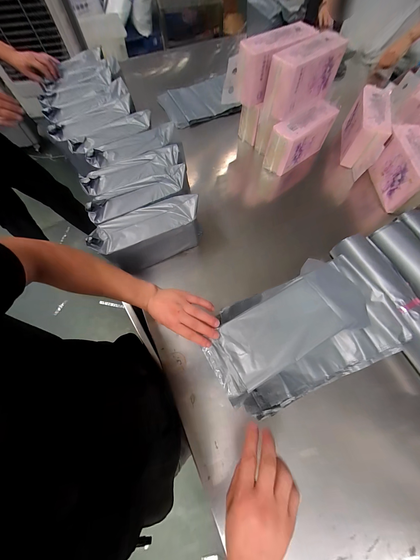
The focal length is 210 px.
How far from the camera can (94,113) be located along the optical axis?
0.644 meters

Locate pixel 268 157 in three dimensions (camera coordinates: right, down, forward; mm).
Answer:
(202, -427, 724)

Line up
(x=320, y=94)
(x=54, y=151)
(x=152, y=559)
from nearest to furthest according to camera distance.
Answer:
(x=320, y=94) < (x=152, y=559) < (x=54, y=151)

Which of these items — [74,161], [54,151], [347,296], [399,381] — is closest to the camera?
[347,296]

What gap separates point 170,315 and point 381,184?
825 mm

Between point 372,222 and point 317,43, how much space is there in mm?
583

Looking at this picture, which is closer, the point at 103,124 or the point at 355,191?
the point at 103,124

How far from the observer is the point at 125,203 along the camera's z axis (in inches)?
20.35

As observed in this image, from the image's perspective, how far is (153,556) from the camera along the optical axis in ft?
3.178

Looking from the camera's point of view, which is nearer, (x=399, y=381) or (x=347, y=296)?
(x=347, y=296)

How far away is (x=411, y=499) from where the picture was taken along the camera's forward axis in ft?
2.069

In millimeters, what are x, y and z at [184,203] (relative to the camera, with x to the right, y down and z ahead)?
(-61, -182, 496)

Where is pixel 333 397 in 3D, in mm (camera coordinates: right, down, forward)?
(555, 531, 938)

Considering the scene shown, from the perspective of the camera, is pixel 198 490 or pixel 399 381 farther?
pixel 198 490

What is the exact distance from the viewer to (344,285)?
42.1 cm

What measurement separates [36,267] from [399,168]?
99.0cm

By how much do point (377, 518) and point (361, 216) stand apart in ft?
3.270

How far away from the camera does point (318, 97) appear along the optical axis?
2.411ft

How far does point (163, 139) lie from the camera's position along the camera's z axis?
594mm

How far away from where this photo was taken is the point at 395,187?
0.667 m

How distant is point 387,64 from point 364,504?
2.127 m

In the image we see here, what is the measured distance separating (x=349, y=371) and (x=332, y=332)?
5.71 inches

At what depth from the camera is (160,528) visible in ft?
3.330
